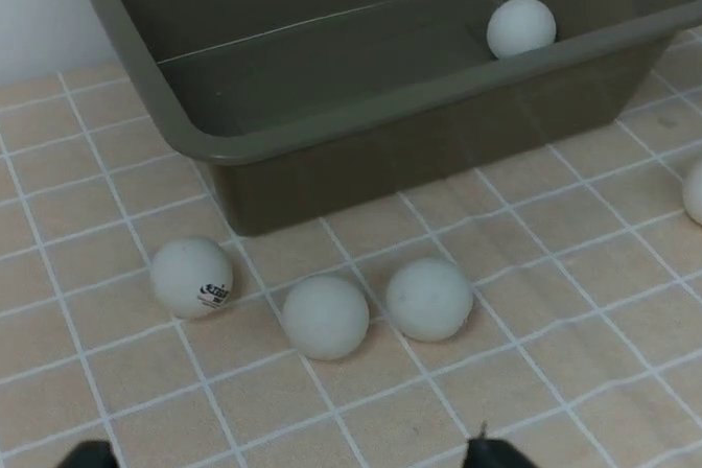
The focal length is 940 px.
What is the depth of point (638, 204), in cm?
51.1
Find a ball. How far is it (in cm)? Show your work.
Position in the image: (192, 265)
Edge pixels: (150, 278), (232, 278)
Apparent size = 232 - 150 = 82 px
Actual size: about 3.9 cm
Distance = focal length * actual size / apparent size = 940 * 3.9 / 82 = 44.7 cm
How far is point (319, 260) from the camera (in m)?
0.490
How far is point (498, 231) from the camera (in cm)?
50.0
